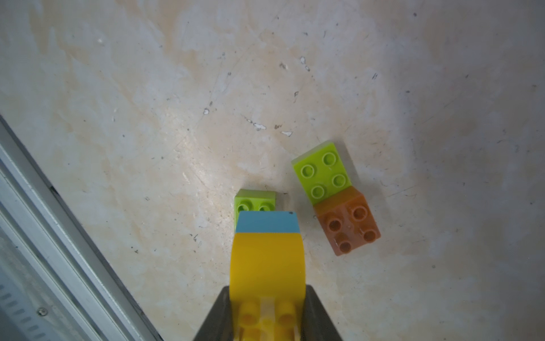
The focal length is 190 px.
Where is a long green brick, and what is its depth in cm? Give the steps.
Location: (318, 167)
Edges: (300, 182), (342, 162)
Size in the image = √((342 − 300)² + (182 − 162)²) = 47 px
Real size ≈ 3.2 cm
Depth = focal length × real size / size in the image = 190 × 3.2 / 47 = 12.9 cm
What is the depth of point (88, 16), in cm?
14.0
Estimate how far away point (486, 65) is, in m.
0.13
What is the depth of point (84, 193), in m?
0.17
